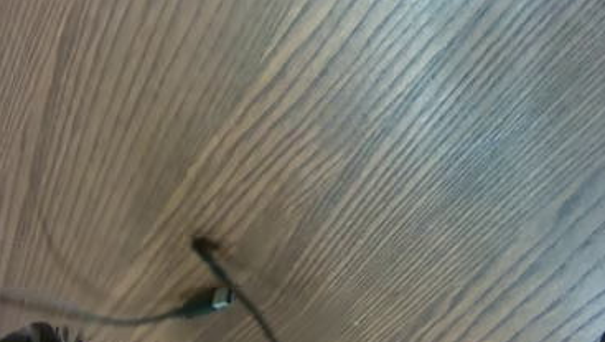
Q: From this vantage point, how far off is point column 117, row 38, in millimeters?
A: ~332 mm
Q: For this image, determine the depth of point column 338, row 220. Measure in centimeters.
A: ~31.1 cm
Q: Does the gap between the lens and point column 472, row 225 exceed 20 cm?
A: yes
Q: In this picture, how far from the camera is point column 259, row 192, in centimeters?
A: ~32.8 cm
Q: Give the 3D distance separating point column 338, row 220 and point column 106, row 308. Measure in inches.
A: ~8.8 in
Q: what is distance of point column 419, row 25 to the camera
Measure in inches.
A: ~10.0 in
